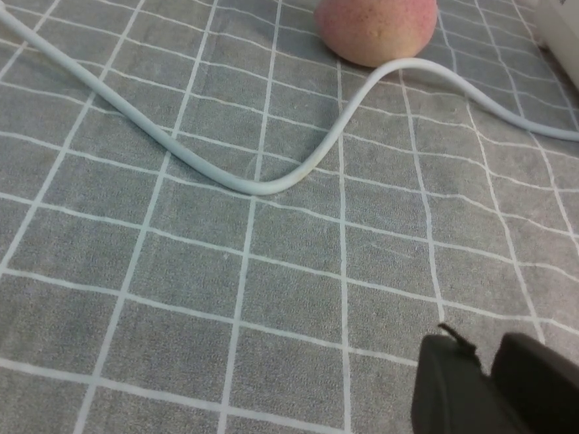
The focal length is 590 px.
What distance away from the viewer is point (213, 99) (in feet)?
1.09

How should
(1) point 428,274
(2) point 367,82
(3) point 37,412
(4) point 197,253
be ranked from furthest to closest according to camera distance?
(2) point 367,82 > (1) point 428,274 > (4) point 197,253 > (3) point 37,412

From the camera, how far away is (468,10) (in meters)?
0.57

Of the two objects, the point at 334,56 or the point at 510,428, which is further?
the point at 334,56

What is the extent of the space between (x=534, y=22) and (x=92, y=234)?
0.48 metres

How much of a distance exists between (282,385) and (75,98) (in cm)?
17.5

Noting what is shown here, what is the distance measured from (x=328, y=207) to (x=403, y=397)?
0.340ft

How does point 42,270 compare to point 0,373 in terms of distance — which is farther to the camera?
point 42,270

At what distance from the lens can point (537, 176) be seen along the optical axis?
0.40 metres

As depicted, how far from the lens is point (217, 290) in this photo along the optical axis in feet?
0.79

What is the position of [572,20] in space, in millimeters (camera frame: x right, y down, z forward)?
(225, -158, 496)

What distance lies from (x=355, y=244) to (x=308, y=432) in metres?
0.10

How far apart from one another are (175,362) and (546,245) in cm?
23.6

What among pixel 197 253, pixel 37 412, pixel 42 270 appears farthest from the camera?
pixel 197 253

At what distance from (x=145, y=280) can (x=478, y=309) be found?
15.9 centimetres

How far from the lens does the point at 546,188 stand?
395 mm

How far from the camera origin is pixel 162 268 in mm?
237

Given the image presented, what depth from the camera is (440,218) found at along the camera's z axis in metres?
0.33

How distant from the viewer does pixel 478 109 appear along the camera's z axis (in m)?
0.44

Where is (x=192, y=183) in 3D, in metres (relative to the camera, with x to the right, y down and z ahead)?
(-0.046, -0.016, 0.278)

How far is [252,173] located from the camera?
0.983ft

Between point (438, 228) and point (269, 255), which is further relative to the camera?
point (438, 228)

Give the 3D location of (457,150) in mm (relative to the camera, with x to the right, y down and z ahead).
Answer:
(107, -43, 390)
